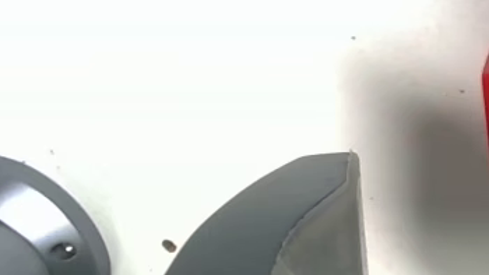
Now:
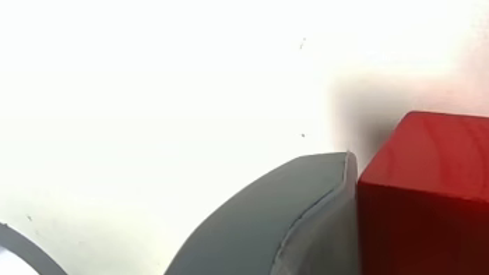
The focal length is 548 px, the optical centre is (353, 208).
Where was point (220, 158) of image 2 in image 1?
[268, 70]
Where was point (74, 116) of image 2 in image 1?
[121, 37]
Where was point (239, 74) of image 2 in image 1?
out of view
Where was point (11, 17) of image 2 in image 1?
out of view
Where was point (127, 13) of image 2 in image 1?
out of view
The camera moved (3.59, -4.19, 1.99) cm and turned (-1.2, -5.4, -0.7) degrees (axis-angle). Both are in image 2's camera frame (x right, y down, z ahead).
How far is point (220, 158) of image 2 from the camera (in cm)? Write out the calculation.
Match in image 1: (268, 70)
Lens distortion: small
Without the rotation = (268, 70) rotated by (1.2, 5.4, 0.7) degrees = (322, 58)
Parallax in x = 322 - 220 = 102 px
Pixels from centre = 322 - 353 = -31 px
Depth = (focal length * move right - pixels from centre * move ahead) / parallax = (548 * 3.59 - (-31) * 1.99) / 102 = (1967.32 - (-61.69)) / 102 = 2029.01 / 102 = 19.9 cm
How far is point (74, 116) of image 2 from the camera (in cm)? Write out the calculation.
Match in image 1: (121, 37)
Lens distortion: small
Without the rotation = (121, 37) rotated by (1.2, 5.4, 0.7) degrees = (181, 28)
Parallax in x = 181 - 74 = 107 px
Pixels from centre = 181 - 353 = -172 px
Depth = (focal length * move right - pixels from centre * move ahead) / parallax = (548 * 3.59 - (-172) * 1.99) / 107 = (1967.32 - (-342.28)) / 107 = 2309.6 / 107 = 21.6 cm
